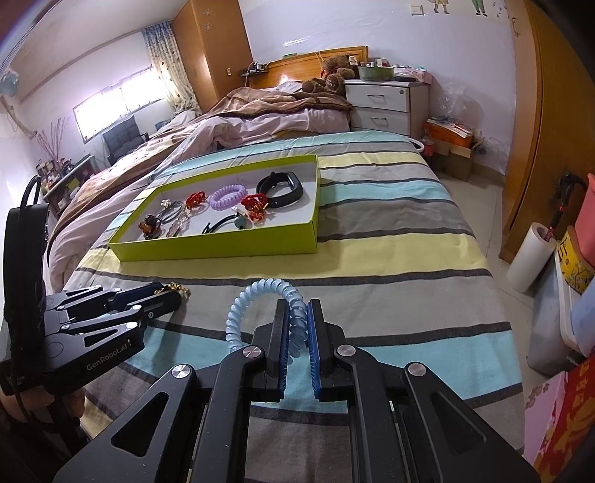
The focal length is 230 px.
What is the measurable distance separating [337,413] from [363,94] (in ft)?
4.497

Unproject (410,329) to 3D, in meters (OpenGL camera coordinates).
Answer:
(0.077, -0.054, -0.134)

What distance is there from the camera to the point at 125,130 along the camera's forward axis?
72.53 inches

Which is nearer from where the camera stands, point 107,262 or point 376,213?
point 376,213

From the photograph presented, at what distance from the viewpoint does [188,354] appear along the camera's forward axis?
0.148 m

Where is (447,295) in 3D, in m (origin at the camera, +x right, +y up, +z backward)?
(0.114, -0.034, -0.143)

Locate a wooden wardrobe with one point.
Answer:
(539, 149)

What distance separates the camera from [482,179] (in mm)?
1103

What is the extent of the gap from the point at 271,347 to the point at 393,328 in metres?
0.095

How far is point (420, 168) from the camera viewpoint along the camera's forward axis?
10.99 inches

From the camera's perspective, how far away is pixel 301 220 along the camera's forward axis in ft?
0.782

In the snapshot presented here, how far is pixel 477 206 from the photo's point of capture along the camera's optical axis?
938mm

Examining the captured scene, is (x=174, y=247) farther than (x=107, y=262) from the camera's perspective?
No

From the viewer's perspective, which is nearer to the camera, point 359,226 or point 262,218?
point 359,226

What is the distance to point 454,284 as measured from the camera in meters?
0.147

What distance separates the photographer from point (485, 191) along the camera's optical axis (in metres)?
1.017

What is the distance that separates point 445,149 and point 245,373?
1.494 m

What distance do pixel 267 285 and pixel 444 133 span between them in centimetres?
144.2

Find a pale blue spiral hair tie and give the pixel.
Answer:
(242, 308)
